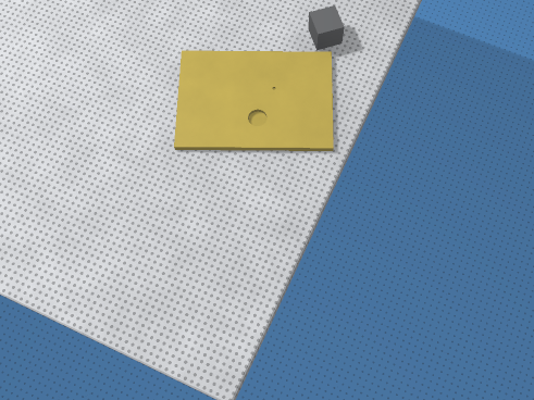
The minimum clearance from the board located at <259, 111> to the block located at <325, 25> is 0.8 cm.
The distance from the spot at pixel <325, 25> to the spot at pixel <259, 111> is 15.5 cm.
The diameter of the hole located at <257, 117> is 2.6 cm.
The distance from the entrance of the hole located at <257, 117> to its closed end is 0.6 cm.
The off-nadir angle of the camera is 21°.
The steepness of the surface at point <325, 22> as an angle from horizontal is 0°.
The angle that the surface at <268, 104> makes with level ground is 1°.
